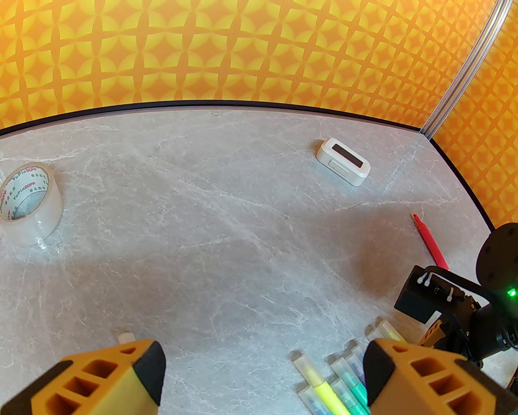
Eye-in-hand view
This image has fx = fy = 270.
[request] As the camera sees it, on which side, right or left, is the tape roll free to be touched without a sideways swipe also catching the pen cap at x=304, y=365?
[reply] left
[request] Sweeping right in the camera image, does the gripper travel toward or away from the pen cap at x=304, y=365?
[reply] toward
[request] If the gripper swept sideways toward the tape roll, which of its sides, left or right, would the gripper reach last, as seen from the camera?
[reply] left
